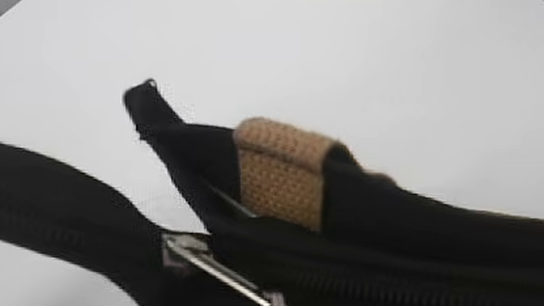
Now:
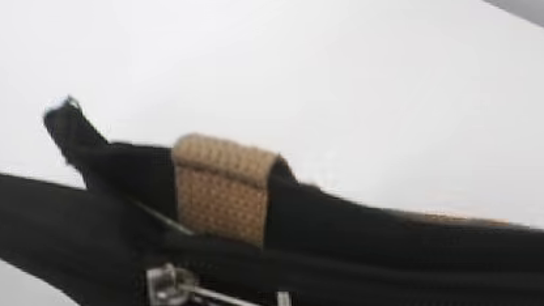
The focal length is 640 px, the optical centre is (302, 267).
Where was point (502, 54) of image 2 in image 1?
out of view
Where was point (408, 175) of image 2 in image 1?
[477, 168]
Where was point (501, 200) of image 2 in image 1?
out of view
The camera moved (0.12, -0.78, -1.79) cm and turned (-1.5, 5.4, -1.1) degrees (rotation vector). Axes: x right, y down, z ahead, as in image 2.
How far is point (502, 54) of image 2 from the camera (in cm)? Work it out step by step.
Same point in image 1: out of view, so can't triangulate
Estimated depth ≈ 40.1 cm
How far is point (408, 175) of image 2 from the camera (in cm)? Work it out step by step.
Same point in image 1: (477, 168)
Lens distortion: small
Without the rotation = (477, 168) rotated by (1.5, -5.4, 1.1) degrees = (416, 156)
Disparity in y = 156 − 175 = -19 px
Pixels from centre = 156 − 267 = -111 px
Depth = (focal length × move down − pixels from centre × move ahead) / disparity = (640 × (-0.78) − (-111) × (-1.79)) / (-19) = (-499.2 − 198.69) / (-19) = -697.89 / (-19) = 36.7 cm
